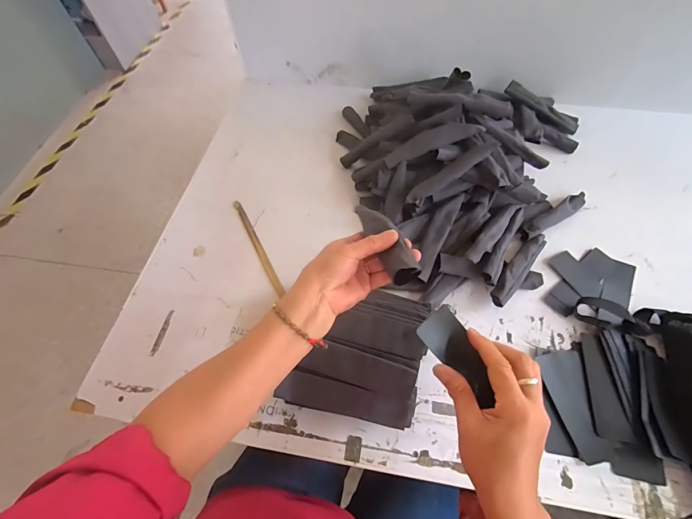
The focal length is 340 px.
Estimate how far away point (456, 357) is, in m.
0.33
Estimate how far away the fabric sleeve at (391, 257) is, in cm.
39.7
